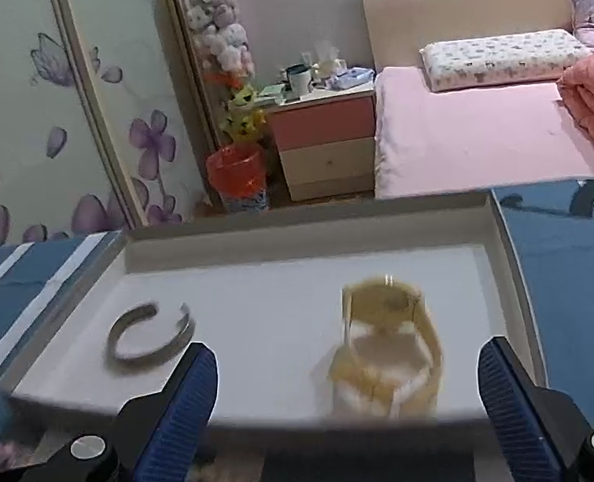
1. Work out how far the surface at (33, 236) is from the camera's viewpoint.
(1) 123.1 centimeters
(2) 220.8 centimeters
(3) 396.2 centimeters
(1)
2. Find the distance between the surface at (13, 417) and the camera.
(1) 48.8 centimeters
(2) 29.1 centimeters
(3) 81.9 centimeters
(2)
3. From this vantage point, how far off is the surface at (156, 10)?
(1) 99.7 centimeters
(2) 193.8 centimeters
(2)
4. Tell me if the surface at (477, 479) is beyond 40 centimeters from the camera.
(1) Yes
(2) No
(2)
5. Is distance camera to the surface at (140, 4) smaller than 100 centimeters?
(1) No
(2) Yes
(1)
